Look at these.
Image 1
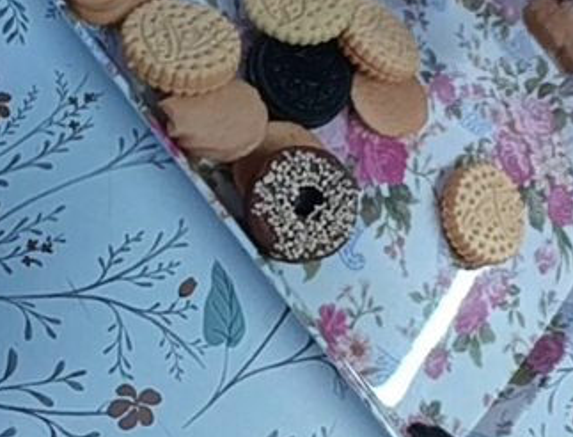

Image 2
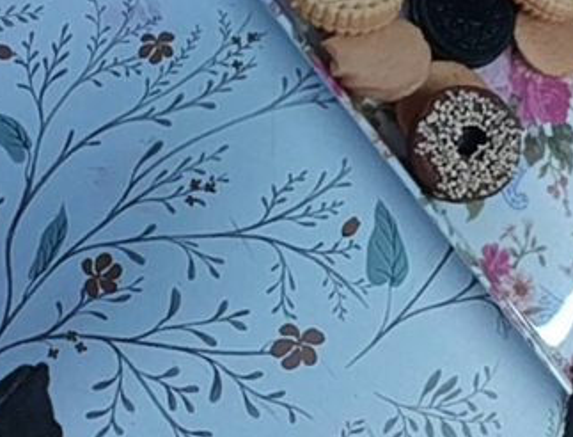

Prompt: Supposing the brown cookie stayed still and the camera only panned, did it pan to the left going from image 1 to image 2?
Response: Yes

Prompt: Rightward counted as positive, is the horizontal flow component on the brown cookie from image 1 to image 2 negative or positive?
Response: Positive

